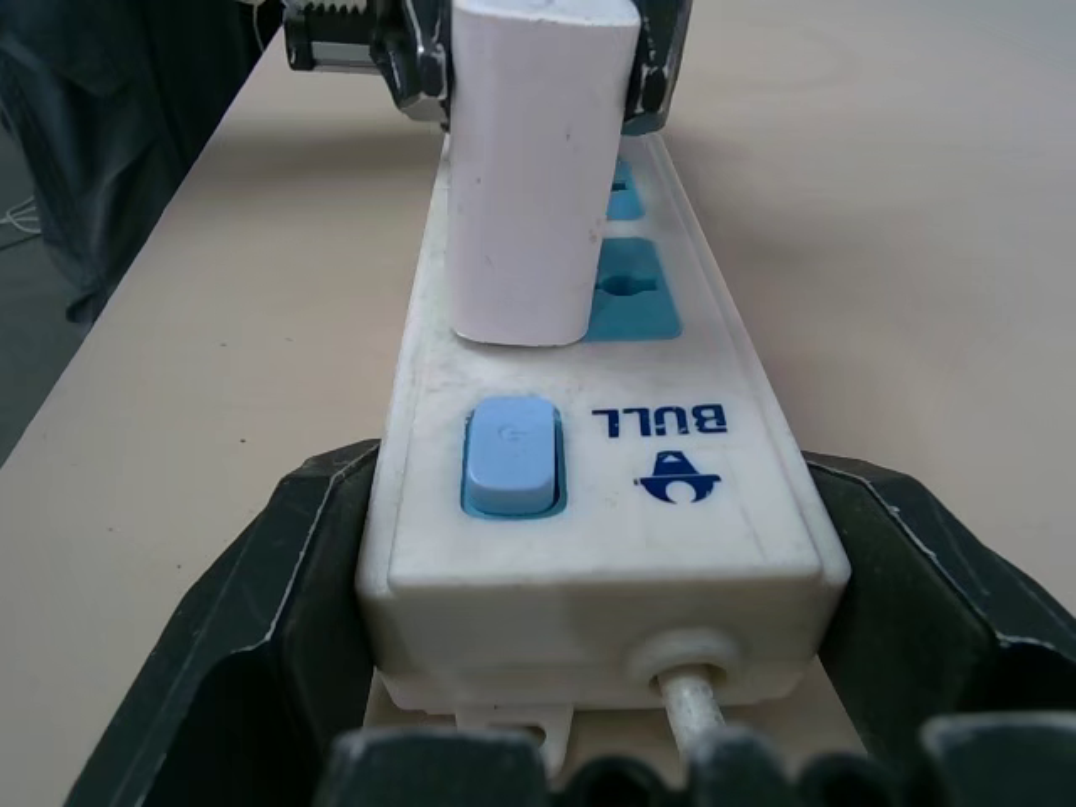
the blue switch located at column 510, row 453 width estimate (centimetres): 1
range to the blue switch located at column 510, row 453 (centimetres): 8
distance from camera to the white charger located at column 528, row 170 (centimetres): 8
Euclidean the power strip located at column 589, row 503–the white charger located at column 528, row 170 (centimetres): 4
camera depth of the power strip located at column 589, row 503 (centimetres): 8
